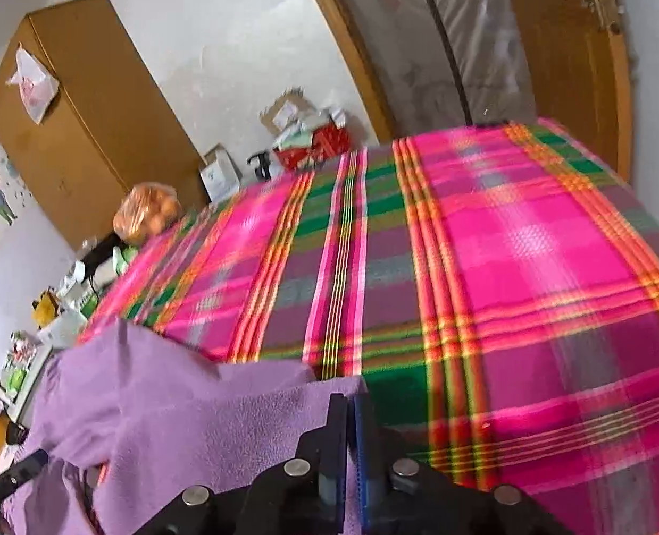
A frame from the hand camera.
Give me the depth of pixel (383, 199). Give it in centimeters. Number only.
31.3
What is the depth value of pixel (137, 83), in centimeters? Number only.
129.2
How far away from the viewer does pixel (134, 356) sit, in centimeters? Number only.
26.9
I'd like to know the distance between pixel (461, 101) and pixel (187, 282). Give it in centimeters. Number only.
167.4
